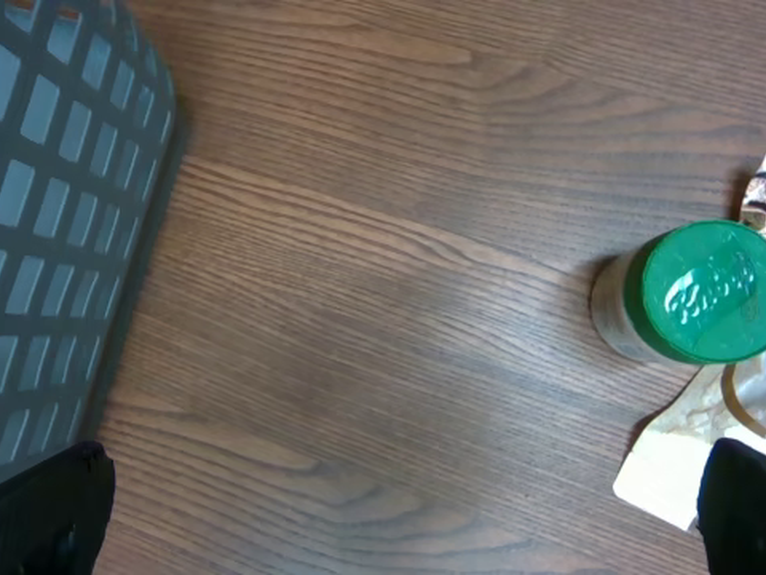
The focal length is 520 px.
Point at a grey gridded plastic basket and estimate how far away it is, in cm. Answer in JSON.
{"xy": [31, 130], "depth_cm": 20.4}
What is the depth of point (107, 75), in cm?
24.3
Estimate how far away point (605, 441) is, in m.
0.306
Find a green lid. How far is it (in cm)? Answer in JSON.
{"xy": [709, 278], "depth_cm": 23.1}
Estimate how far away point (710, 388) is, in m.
0.299
